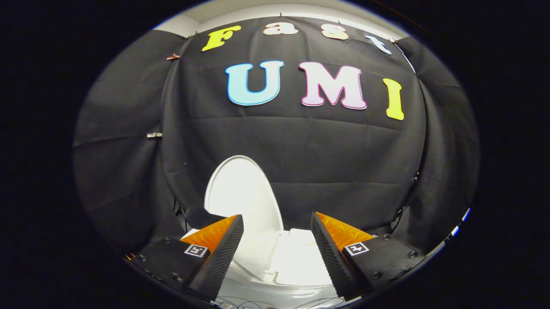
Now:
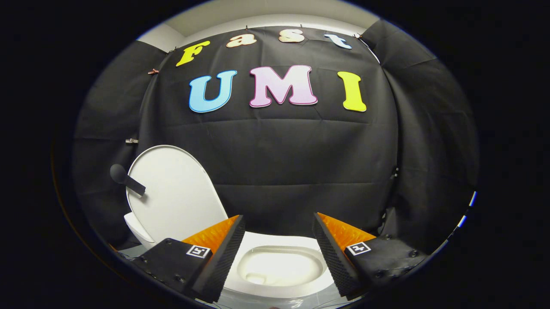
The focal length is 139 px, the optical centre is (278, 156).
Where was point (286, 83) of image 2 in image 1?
[338, 84]
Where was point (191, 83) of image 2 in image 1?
[228, 70]
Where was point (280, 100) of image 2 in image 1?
[333, 101]
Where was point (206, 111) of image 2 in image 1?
[252, 104]
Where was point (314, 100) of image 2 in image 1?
[364, 105]
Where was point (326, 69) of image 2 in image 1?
[373, 74]
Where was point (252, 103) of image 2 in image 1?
[305, 101]
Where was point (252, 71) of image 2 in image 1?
[301, 65]
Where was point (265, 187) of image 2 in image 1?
[311, 185]
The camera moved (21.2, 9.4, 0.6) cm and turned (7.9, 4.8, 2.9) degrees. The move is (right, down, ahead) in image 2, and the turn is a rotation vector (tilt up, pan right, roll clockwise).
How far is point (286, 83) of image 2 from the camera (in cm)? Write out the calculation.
Match in image 1: (338, 84)
Lens distortion: too large to triangulate
Depth by eye ≈ 69.9 cm
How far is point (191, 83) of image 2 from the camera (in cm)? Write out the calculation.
Match in image 1: (228, 70)
Lens distortion: too large to triangulate
Depth by eye ≈ 68.1 cm
